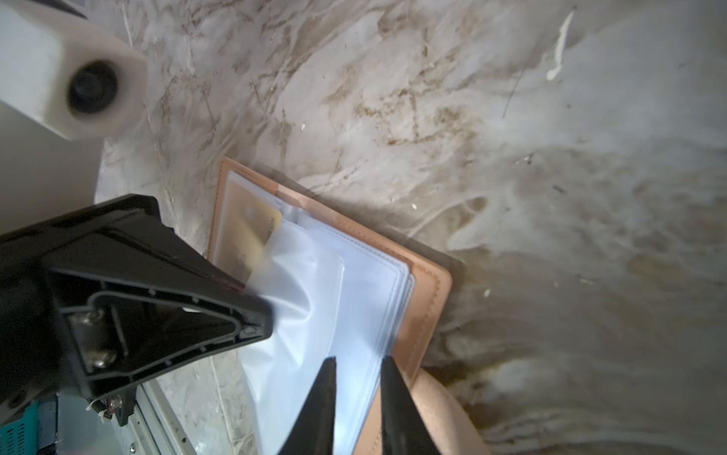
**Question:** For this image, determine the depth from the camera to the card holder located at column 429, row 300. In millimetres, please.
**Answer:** 98 mm

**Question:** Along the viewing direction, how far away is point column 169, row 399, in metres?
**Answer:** 0.245 m

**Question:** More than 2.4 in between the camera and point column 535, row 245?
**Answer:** Yes

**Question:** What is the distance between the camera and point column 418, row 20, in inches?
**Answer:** 4.1 in

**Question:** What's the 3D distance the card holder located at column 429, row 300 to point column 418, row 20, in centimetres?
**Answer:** 10.4 cm

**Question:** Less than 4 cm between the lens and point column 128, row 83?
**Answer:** No

